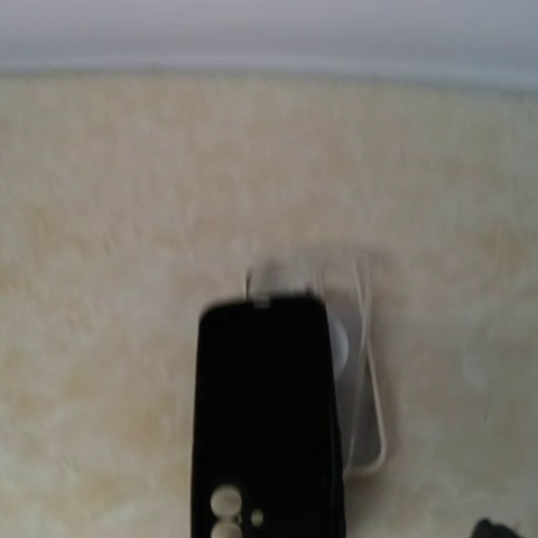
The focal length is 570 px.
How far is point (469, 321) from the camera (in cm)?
33.1
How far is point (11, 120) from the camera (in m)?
0.600
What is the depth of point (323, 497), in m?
0.265
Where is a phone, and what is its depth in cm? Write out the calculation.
Location: (266, 432)
Opposite edges: (195, 416), (336, 416)
Span in pixels = 336 - 195 = 141 px
Actual span ≈ 7.6 cm
Depth = focal length * actual span / span in pixels = 570 * 7.6 / 141 = 30.7 cm
